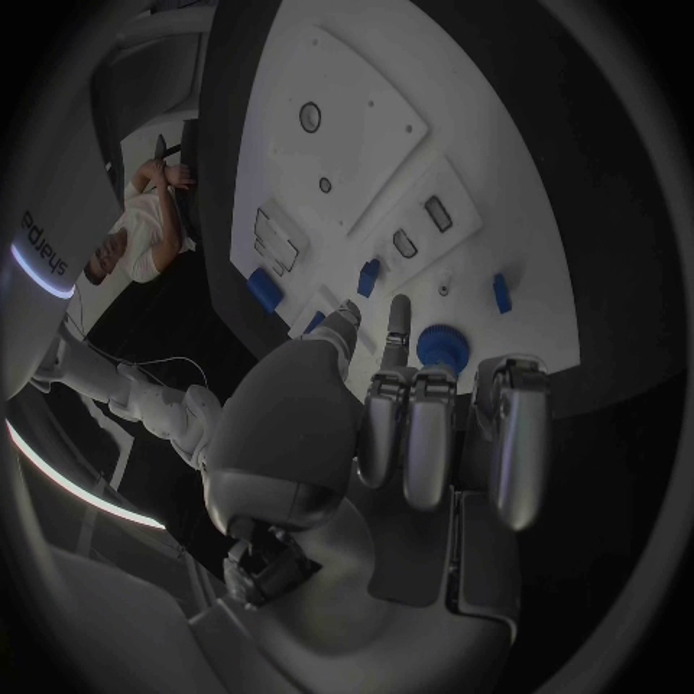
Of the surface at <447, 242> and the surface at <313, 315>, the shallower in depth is the surface at <447, 242>.
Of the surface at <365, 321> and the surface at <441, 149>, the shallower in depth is the surface at <441, 149>.
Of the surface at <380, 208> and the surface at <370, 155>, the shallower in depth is the surface at <370, 155>.
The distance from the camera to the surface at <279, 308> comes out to 13.2 in.
